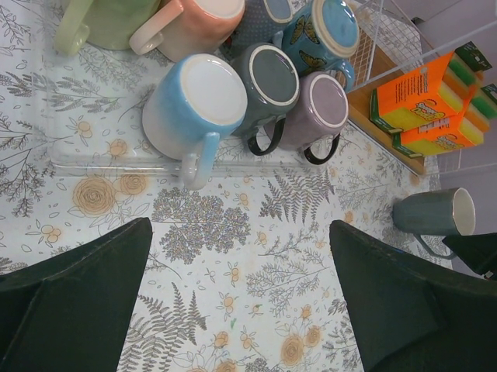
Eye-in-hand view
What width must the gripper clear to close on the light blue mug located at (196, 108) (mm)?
The light blue mug located at (196, 108): about 83 millimeters.
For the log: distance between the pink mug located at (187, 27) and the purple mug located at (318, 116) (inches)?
That's roughly 7.1 inches.
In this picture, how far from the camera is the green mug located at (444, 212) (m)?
Maybe 0.488 meters.
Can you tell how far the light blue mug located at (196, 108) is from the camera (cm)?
Looks like 27.1 centimeters.
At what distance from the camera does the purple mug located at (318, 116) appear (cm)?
I'd estimate 37.1 centimeters.
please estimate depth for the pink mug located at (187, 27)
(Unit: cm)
Looks like 31.3 centimeters.
